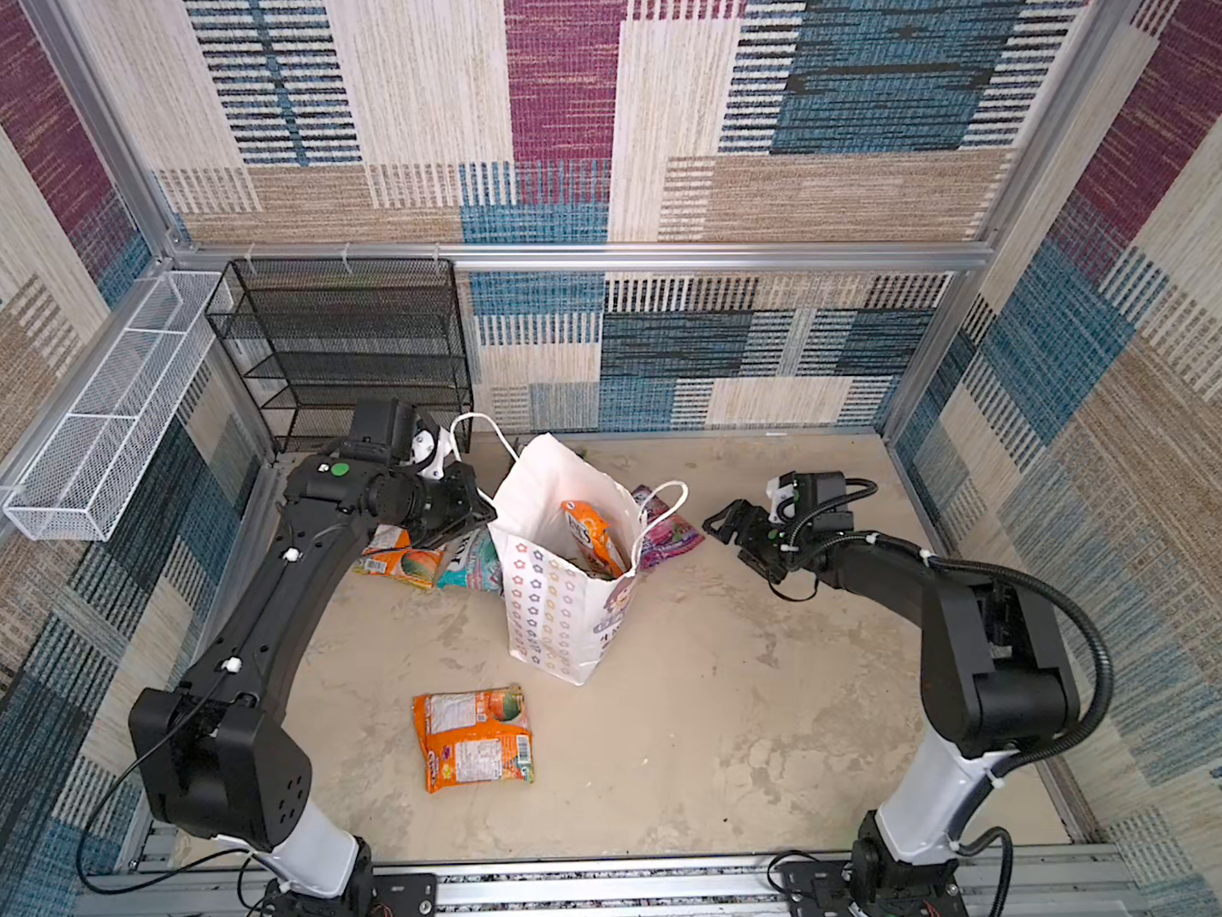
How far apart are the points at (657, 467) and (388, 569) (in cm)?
51.9
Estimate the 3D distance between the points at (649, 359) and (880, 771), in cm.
72.9
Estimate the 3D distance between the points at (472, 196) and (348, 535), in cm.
59.3
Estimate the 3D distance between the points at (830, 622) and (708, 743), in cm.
28.0
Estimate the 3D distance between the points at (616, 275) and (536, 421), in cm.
33.3
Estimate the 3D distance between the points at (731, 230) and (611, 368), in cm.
30.7
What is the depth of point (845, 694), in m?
0.918
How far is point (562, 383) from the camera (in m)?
1.197
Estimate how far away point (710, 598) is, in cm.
101.9
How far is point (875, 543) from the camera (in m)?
0.698
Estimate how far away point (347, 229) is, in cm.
94.8
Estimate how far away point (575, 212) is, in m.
0.947
